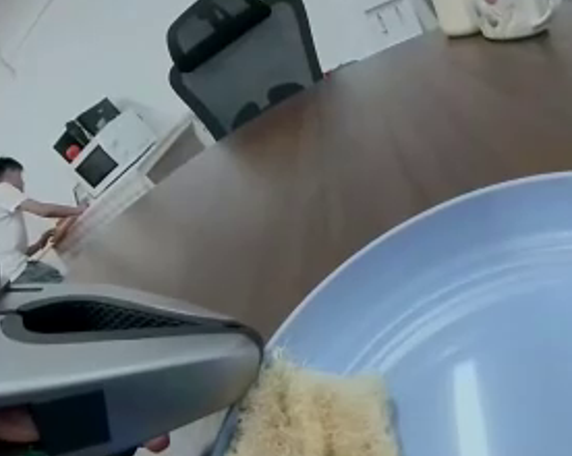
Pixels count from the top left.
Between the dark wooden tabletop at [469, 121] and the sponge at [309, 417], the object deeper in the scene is the dark wooden tabletop.
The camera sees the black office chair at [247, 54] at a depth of 109.1 cm.
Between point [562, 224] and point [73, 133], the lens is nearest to point [562, 224].
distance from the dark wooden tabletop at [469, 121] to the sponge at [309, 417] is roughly 25.5 cm
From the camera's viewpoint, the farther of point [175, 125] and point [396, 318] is point [175, 125].
